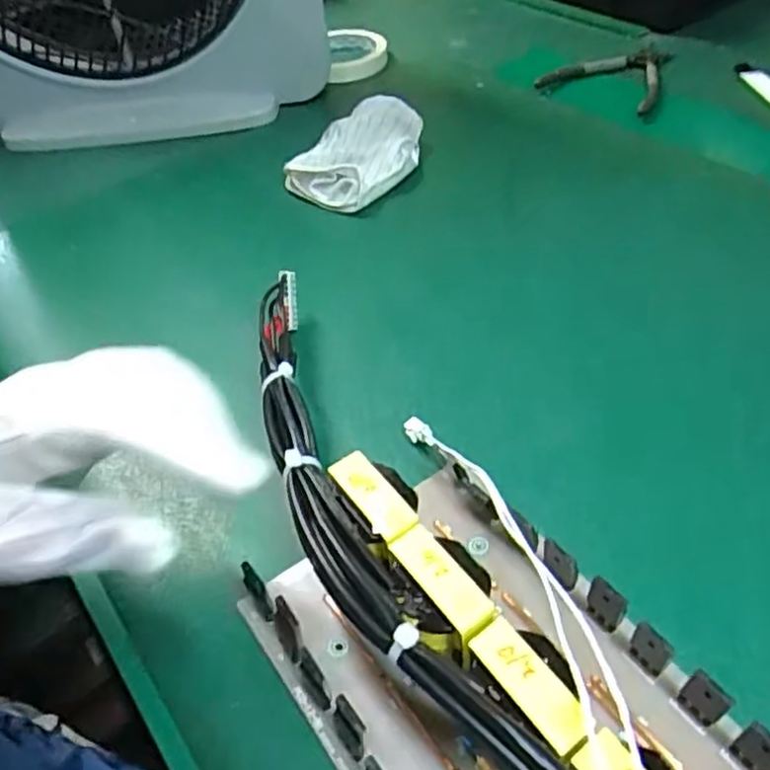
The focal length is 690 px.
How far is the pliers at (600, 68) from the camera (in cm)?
65.1
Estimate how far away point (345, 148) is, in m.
0.540
